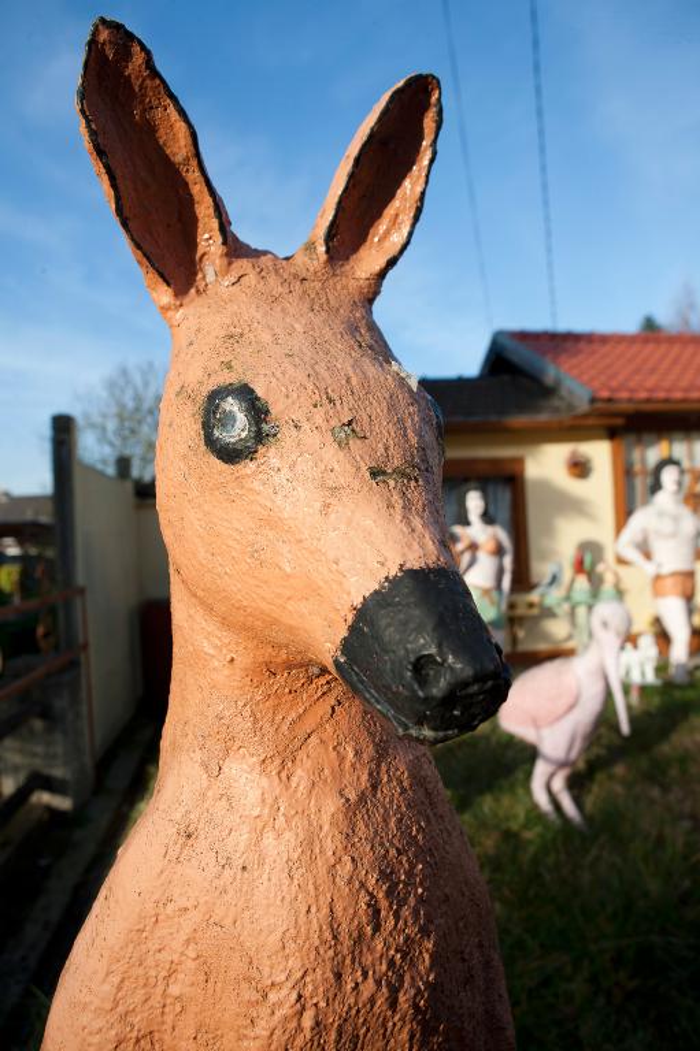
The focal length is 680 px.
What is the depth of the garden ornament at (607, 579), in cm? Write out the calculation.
Edges: (605, 561), (605, 602)
Physical size ≈ 33.2 cm
Apparent size = 602 − 561 = 41 px
Distance from the camera = focal length × physical size / apparent size = 680 × 33.2 / 41 = 550.6 cm
